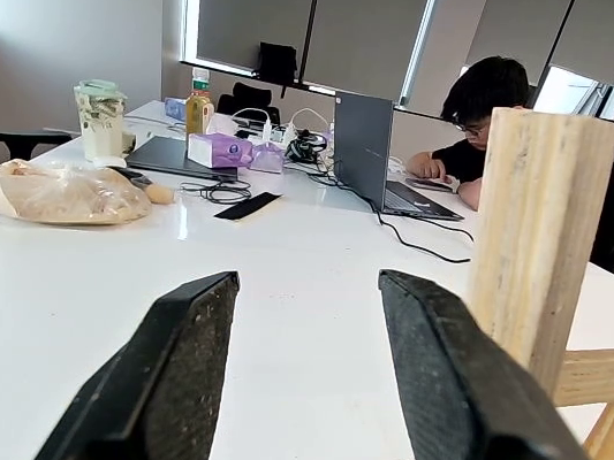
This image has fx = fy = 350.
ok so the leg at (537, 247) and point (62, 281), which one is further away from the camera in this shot Point (62, 281), it's more distant.
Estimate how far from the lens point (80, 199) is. 46.2 cm, roughly.
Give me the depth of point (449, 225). The camera is 82.1 cm from point (449, 225).
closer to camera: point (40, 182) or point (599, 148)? point (599, 148)
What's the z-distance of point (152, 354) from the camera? Maybe 5.9 cm.
